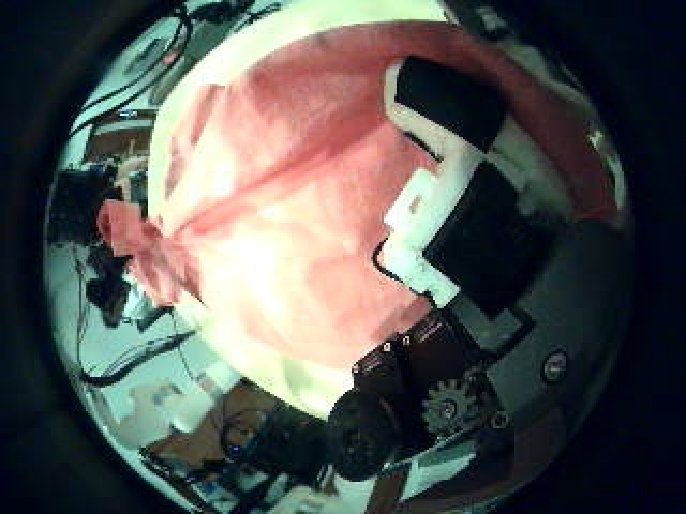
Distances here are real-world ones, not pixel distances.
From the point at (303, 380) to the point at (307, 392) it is 50 millimeters.
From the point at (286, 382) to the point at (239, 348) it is 118 millimeters.
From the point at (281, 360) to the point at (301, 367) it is 37 millimeters.
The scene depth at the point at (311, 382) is 205 millimeters.
